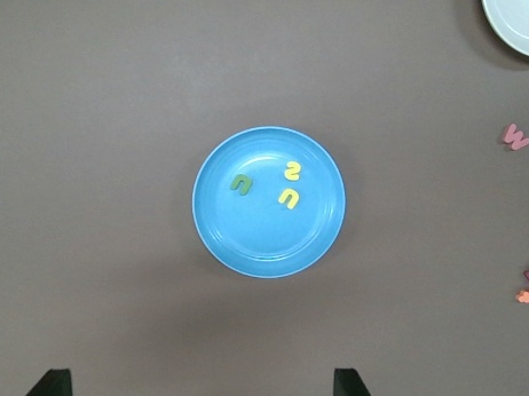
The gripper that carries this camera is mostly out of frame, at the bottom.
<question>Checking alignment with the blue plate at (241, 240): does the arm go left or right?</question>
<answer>right</answer>
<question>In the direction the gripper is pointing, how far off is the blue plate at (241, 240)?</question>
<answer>43 cm</answer>
